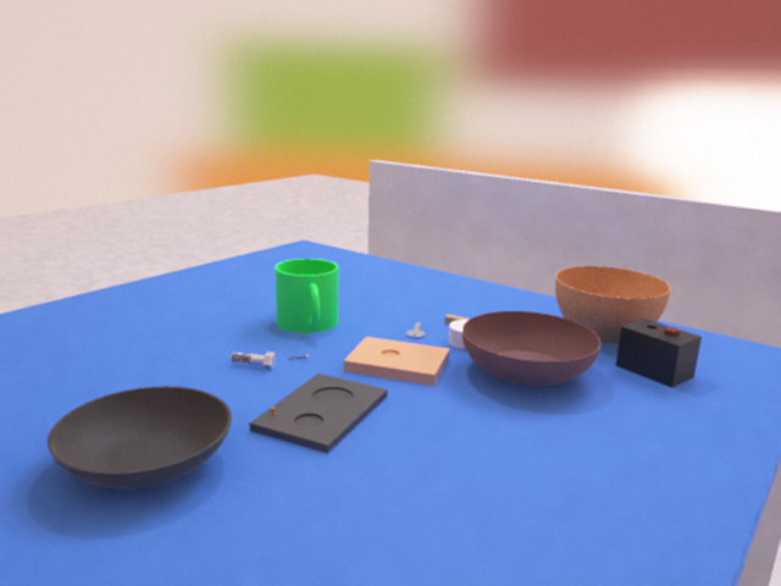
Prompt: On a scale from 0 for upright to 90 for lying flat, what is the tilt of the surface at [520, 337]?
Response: 45 degrees

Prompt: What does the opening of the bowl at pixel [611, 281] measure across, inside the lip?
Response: 0.151 m

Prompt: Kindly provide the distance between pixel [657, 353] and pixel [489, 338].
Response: 0.201 m

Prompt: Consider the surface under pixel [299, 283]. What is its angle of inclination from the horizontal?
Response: 90 degrees

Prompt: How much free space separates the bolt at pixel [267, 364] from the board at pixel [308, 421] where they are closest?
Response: 0.060 m

